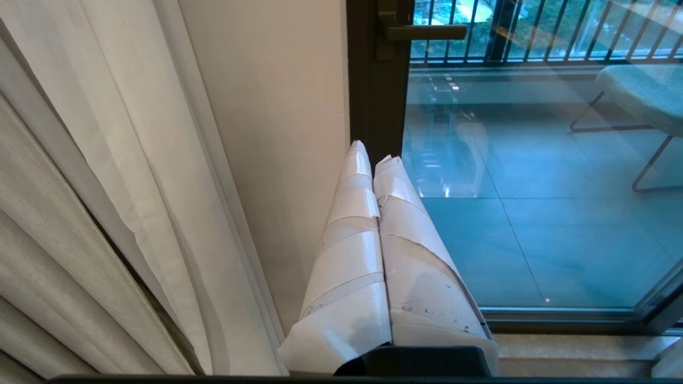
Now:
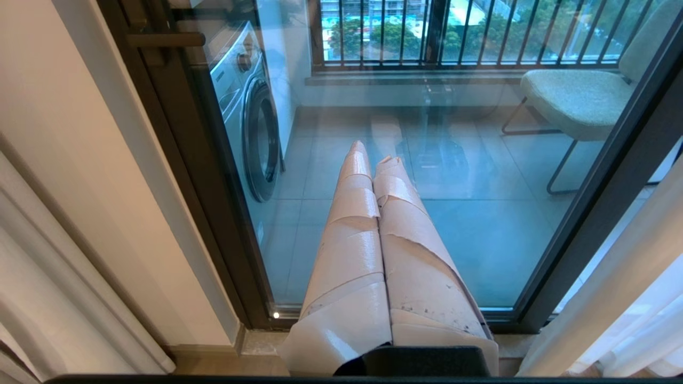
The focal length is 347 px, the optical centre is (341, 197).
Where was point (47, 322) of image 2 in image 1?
[132, 359]
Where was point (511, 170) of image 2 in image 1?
[587, 168]
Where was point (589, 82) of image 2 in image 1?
[680, 75]
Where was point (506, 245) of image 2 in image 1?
[571, 242]
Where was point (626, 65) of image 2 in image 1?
out of view
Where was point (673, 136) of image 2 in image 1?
out of view
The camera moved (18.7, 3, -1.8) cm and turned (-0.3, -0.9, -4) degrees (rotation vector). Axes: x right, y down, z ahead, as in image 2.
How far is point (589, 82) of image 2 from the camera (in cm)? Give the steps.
Same point in image 1: (680, 75)
Lens distortion: small
Corrected for the turn = (680, 75) rotated by (0.3, 0.9, 4) degrees = (699, 96)
Parallax in x = 699 - 589 = 110 px
Pixels from centre = 699 - 341 = 358 px
Depth = (focal length × move right - pixels from centre × move ahead) / parallax = (347 × 18.7 - 358 × (-1.8)) / 110 = (6488.9 - (-644.4)) / 110 = 7133.3 / 110 = 64.8 cm
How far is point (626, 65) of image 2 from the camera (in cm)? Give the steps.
Same point in image 1: out of view, so can't triangulate
Depth by eye ≈ 61.2 cm
